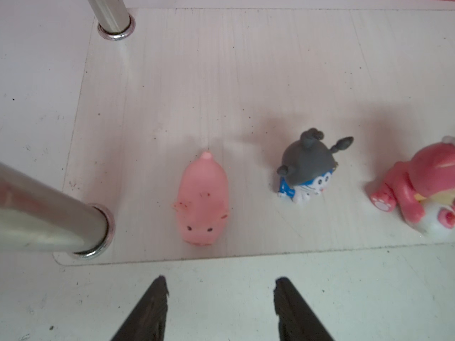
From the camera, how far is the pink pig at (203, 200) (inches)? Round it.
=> I'd say 5 in.
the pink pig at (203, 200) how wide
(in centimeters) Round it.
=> Close to 3 cm.
